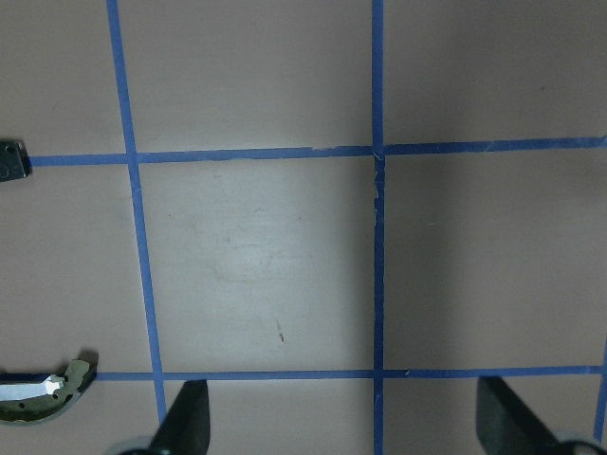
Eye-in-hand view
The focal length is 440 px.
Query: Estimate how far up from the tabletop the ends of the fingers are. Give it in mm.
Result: I'd estimate 285 mm.
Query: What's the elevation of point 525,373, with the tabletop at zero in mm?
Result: Its height is 0 mm.
